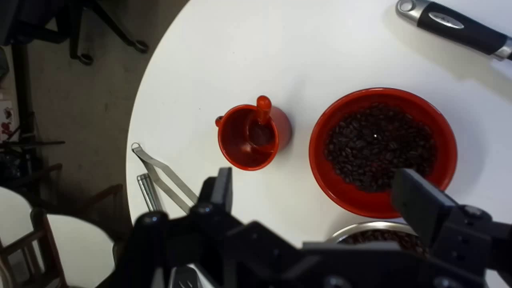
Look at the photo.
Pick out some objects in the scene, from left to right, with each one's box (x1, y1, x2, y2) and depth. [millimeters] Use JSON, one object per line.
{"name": "wooden chair", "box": [0, 188, 118, 288], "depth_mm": 1420}
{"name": "red cup", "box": [215, 96, 292, 171], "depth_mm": 472}
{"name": "red bowl", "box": [309, 88, 457, 218], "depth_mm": 405}
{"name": "coffee bean", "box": [324, 102, 437, 193], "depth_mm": 413}
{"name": "metal bowl", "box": [326, 221, 417, 244], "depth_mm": 445}
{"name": "black handled utensil", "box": [396, 0, 512, 61], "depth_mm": 334}

